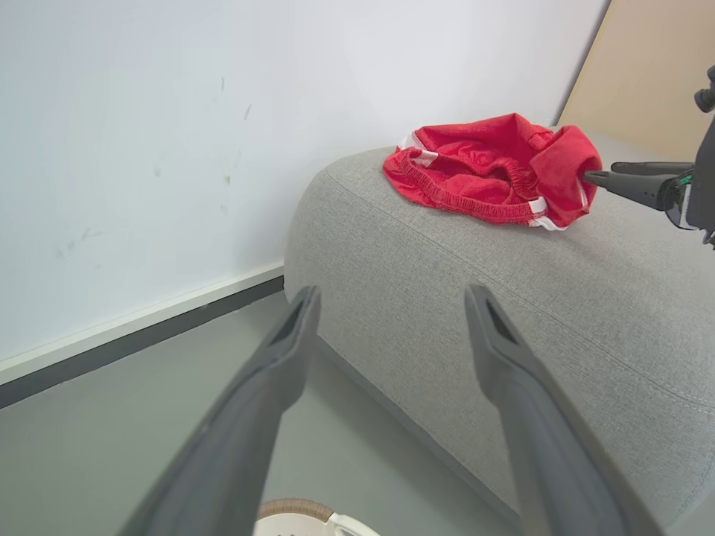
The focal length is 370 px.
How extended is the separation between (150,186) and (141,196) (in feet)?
0.053

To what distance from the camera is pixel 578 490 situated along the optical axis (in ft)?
0.183

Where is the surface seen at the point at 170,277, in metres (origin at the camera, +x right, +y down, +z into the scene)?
(-0.265, 0.013, 0.536)

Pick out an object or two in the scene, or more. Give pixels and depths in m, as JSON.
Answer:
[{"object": "tan panel", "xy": [659, 59], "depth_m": 0.981}, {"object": "shorts", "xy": [495, 175], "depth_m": 0.420}, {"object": "seat", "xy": [547, 319], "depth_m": 0.310}]

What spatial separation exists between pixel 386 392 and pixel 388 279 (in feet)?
0.500

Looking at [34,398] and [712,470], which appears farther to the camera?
[34,398]

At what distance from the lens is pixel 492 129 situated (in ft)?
1.404

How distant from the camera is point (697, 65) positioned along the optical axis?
92.7cm

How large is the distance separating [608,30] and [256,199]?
1226mm

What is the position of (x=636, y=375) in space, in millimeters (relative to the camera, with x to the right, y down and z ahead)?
(235, 90, 273)

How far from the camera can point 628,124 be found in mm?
1080

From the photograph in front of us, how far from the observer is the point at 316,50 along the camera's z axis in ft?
1.688

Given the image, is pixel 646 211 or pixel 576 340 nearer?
pixel 576 340

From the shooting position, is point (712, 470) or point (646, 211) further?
point (646, 211)

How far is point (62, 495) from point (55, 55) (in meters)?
0.447

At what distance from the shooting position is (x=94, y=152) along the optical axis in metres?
0.400

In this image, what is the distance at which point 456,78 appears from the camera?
0.753 metres

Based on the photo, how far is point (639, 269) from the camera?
13.66 inches
